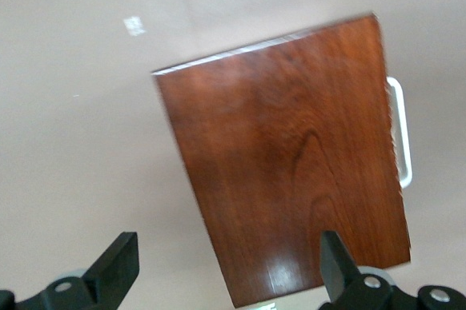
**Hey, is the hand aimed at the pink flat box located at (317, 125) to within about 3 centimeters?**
Not in this picture.

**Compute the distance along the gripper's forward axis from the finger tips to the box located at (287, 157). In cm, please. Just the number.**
21.4

